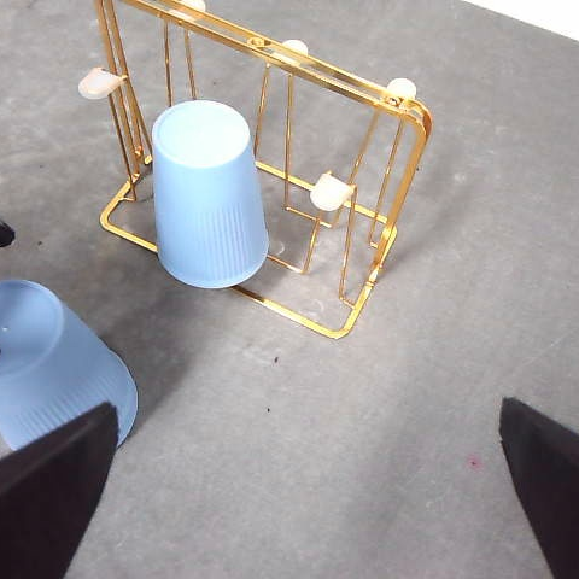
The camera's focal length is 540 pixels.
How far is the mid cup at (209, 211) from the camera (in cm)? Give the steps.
Actual size ≈ 12.3 cm
Opposite edges: (197, 101), (218, 288)
Size in pixels = √((218 − 197)² + (288 − 101)²) = 188 px
Depth = focal length × actual size / size in pixels = 540 × 12.3 / 188 = 35.3 cm
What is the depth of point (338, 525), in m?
0.355
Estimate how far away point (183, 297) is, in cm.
43.2
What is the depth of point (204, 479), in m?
0.363
